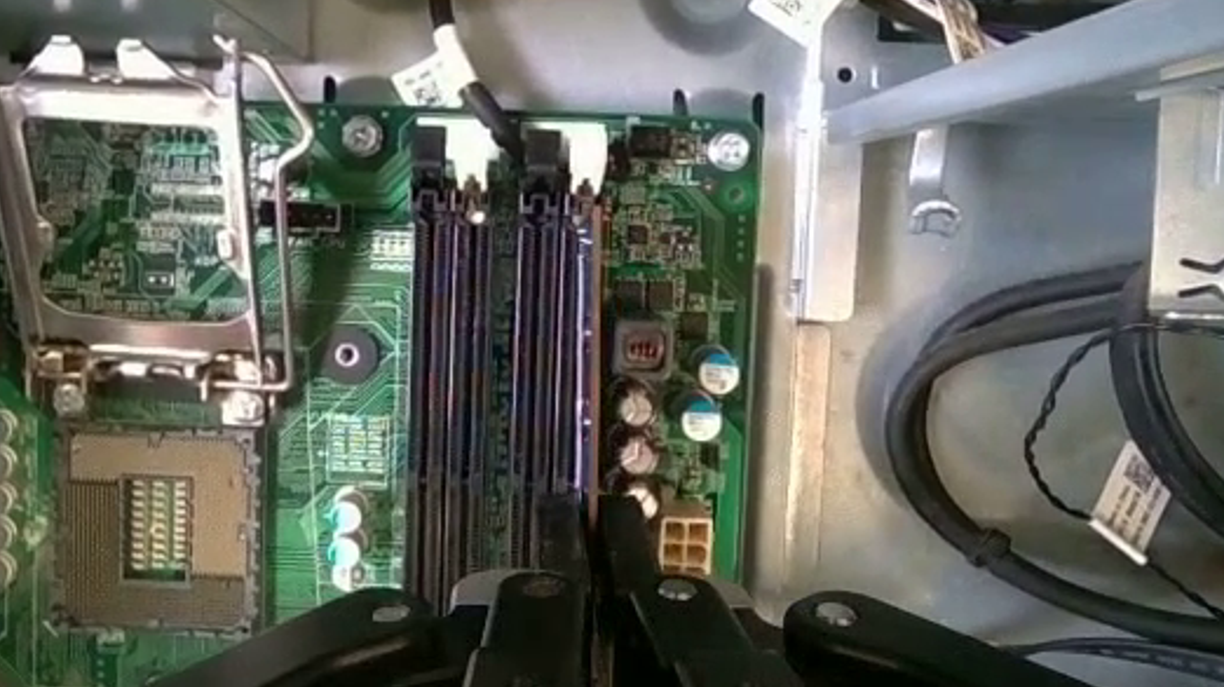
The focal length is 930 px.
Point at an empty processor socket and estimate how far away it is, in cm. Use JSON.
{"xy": [151, 519], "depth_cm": 18.8}
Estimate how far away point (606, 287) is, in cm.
18.3
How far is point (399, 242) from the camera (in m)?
0.184
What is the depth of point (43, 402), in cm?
18.6
